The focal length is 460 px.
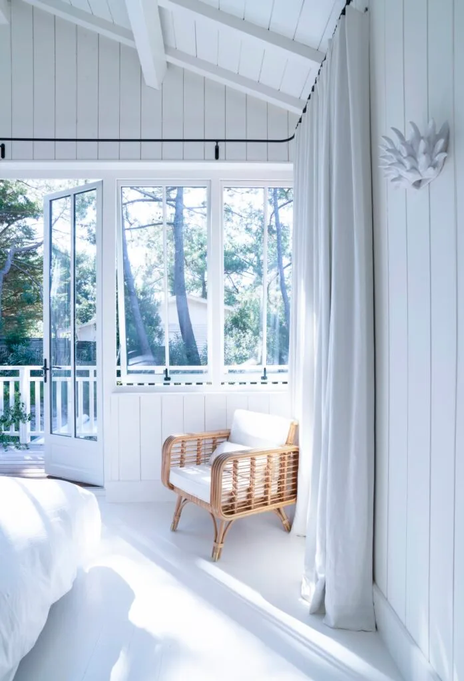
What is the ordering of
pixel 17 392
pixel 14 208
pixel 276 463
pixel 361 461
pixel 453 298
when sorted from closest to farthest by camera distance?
pixel 453 298
pixel 361 461
pixel 276 463
pixel 17 392
pixel 14 208

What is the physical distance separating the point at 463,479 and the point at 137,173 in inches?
120

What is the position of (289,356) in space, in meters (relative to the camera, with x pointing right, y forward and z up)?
(0.39, 3.06, -0.11)

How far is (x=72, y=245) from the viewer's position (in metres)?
3.57

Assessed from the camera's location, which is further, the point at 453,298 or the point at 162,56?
the point at 162,56

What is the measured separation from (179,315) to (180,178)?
3.38ft

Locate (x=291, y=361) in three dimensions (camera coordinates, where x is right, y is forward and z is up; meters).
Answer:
(0.40, 3.06, -0.14)

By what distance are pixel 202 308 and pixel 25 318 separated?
4.63 metres

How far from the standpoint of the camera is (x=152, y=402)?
333 cm

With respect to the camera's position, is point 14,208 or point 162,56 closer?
point 162,56

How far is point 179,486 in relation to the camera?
2.74 m

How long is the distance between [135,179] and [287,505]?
255 cm

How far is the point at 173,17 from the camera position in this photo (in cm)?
281

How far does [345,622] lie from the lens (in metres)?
1.89

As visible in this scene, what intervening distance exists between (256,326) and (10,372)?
4.68 metres

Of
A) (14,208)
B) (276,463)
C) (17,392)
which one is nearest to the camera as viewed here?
(276,463)

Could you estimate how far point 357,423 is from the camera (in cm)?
189

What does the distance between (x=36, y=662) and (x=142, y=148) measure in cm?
302

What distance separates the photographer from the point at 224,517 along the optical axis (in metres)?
2.45

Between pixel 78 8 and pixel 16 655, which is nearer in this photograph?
pixel 16 655

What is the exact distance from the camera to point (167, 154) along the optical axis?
330 cm

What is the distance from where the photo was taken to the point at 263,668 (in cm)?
165

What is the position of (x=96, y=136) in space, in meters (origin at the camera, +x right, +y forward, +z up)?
(-0.97, 3.28, 1.46)
